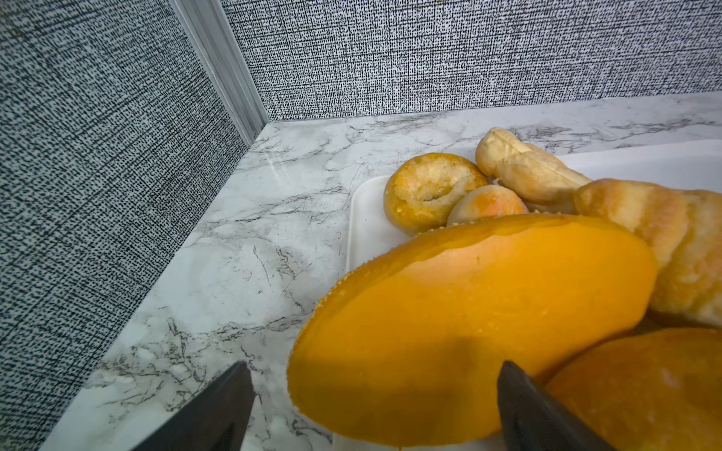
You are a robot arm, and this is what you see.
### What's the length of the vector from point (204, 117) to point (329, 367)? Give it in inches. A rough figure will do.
Roughly 16 inches.

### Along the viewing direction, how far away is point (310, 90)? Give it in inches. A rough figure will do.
Roughly 16 inches.

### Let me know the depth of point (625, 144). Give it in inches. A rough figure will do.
Roughly 11 inches.

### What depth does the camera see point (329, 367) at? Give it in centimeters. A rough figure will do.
Roughly 12 centimeters.

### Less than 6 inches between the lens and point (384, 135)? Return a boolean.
False

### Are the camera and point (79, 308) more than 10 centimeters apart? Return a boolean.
True

